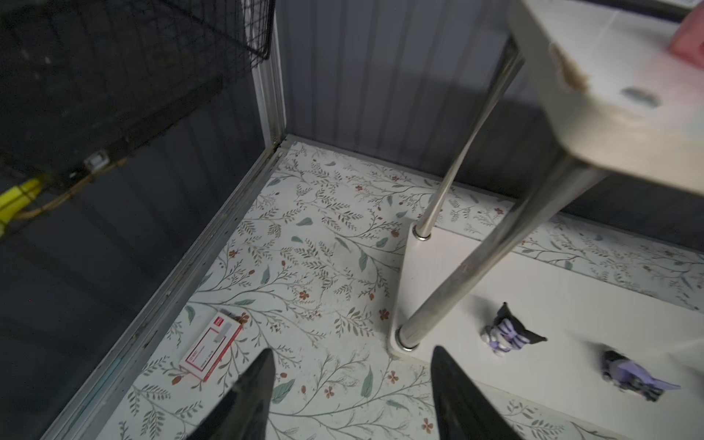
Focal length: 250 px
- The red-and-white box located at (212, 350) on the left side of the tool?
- Yes
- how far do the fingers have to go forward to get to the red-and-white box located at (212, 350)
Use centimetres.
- 15.6 cm
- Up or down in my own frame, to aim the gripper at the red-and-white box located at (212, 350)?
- Down
